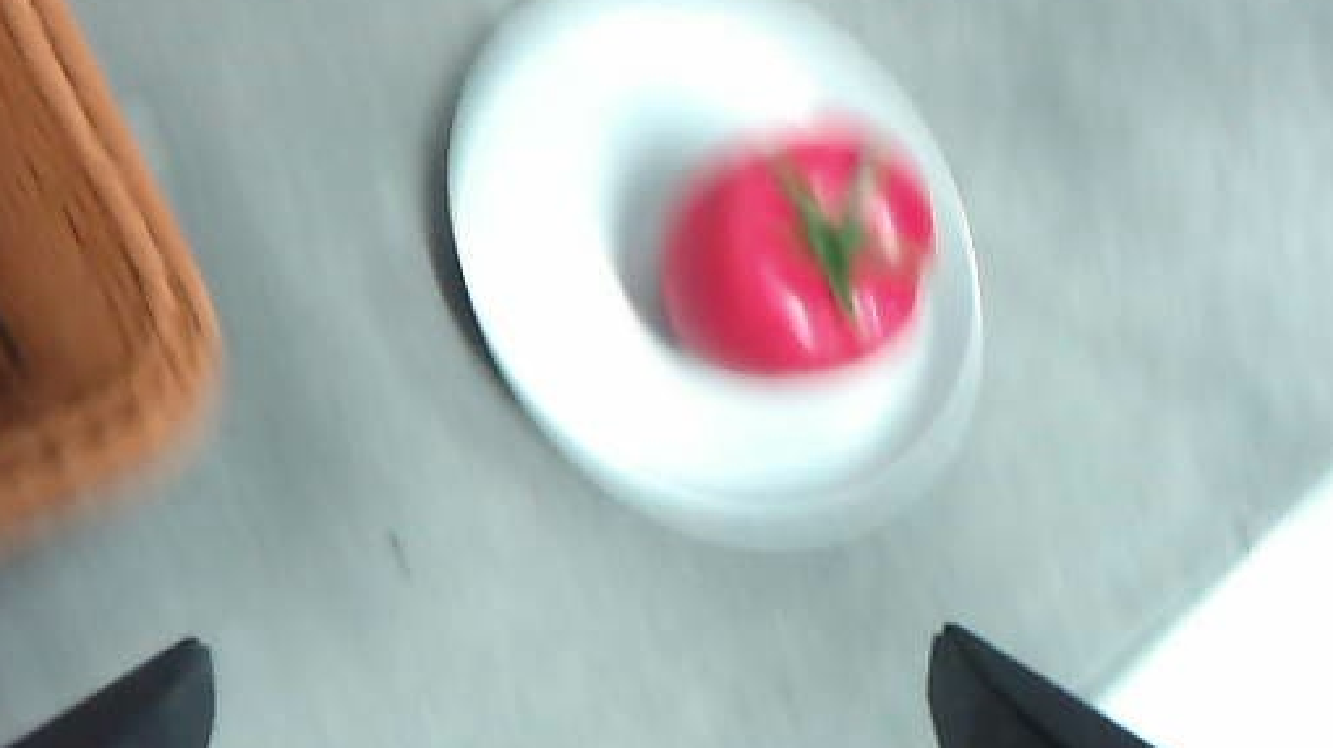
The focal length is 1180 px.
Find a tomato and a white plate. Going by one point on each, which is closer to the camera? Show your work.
Tomato: pixel (798, 249), depth ≈ 33.5 cm
White plate: pixel (636, 66), depth ≈ 39.5 cm
Depths: 33.5 < 39.5
Answer: tomato
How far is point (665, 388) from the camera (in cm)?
36.5
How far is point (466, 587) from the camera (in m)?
0.324
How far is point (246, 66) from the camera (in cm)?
34.7
